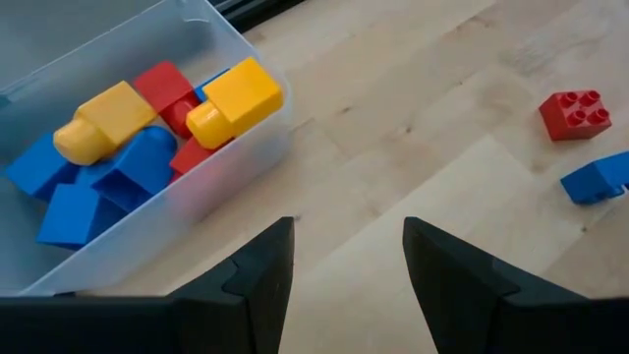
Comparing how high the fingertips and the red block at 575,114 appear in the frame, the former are lower.
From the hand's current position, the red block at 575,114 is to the right.
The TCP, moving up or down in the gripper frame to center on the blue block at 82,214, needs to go 0.031 m down.
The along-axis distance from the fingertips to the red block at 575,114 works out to 0.133 m.
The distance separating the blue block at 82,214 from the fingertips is 0.177 m.
